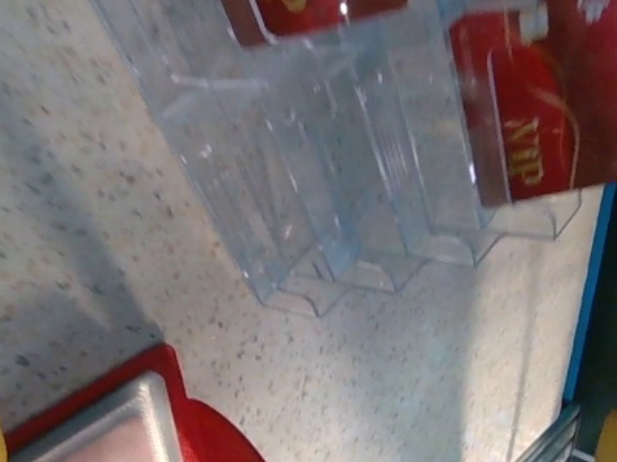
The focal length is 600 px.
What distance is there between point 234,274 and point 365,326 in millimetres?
110

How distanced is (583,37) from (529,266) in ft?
1.08

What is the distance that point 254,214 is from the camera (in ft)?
0.81

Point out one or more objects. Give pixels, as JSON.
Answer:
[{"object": "clear compartmented tray", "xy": [320, 181]}]

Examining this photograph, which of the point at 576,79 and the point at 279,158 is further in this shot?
the point at 279,158

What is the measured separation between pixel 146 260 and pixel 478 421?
1.213 ft

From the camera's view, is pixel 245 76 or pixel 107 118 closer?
pixel 107 118

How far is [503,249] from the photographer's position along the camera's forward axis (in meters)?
0.45

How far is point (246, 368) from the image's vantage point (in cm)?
26.8

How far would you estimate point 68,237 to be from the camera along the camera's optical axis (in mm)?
189

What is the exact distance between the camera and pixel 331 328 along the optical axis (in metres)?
0.31

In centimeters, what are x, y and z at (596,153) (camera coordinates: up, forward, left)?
(2.9, 22.8, -10.8)

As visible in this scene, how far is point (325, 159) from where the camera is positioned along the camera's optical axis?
0.28 meters

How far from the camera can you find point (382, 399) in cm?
36.6

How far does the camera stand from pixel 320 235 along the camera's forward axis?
285 millimetres

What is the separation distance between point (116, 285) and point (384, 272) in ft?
0.55

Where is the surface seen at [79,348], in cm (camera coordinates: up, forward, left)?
(-4.0, 20.1, 7.7)

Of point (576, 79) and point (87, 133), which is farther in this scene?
point (576, 79)
